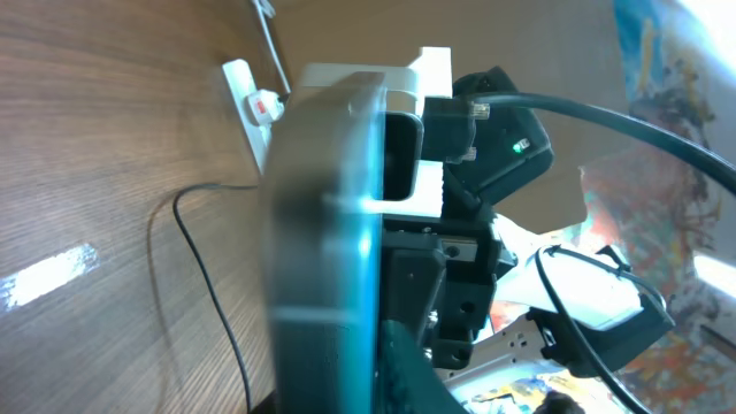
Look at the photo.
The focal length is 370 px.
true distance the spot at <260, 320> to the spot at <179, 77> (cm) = 30
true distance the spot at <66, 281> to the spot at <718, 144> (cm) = 295
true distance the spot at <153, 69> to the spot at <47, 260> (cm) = 24
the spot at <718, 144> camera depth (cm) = 214
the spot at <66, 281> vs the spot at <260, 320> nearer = spot at <66, 281>
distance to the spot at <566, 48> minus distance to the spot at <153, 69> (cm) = 47
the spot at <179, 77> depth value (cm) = 43
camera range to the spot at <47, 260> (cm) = 23
